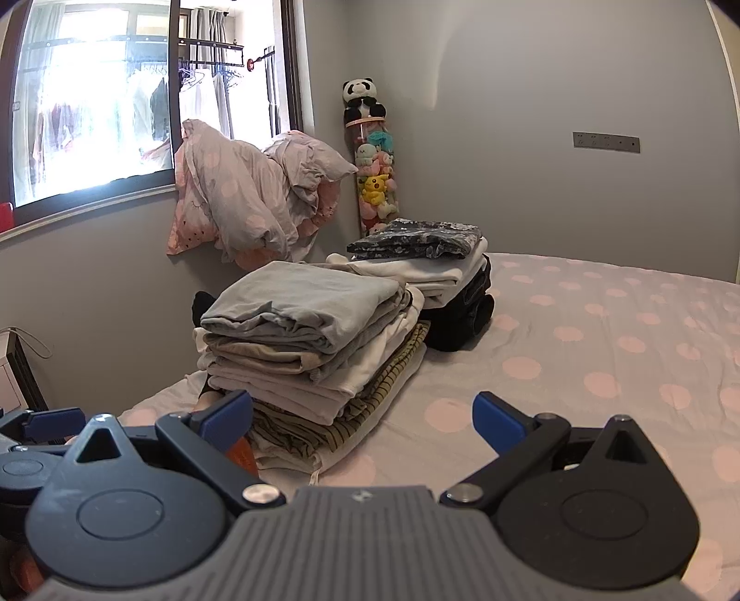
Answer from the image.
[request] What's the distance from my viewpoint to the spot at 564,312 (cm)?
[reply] 74.2 cm
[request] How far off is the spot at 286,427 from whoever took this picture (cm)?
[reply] 41.3 cm
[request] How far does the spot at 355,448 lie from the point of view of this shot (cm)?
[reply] 44.2 cm
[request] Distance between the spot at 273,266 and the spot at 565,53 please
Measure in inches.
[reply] 81.4 in
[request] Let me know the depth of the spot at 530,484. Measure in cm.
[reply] 5.6 cm
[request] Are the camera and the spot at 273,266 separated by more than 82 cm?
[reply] No
